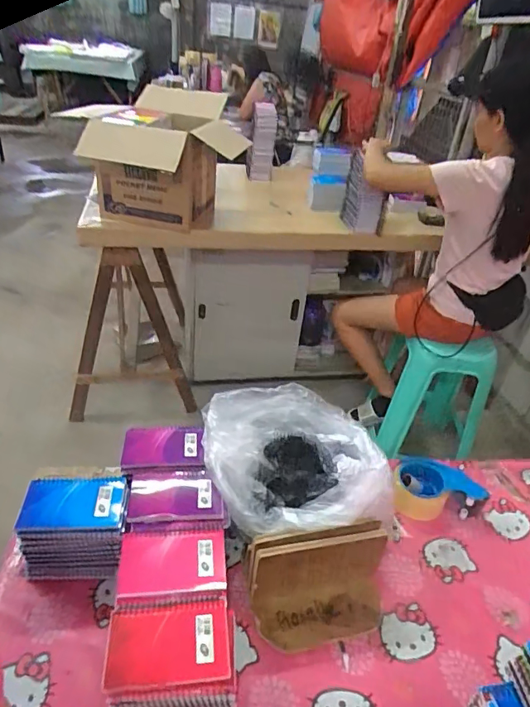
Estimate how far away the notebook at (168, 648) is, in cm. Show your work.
Edges: (105, 654), (233, 640)
Real size ~ 14.4 cm
Apparent size = sqrt((233 - 105)**2 + (654 - 640)**2) = 129 px
Focal length ~ 470 px
Depth = focal length * real size / apparent size = 470 * 14.4 / 129 = 52.5 cm
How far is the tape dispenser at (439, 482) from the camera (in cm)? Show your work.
Edges: (394, 492), (488, 492)
Real size ~ 17.2 cm
Apparent size = 488 - 394 = 94 px
Depth = focal length * real size / apparent size = 470 * 17.2 / 94 = 86.0 cm
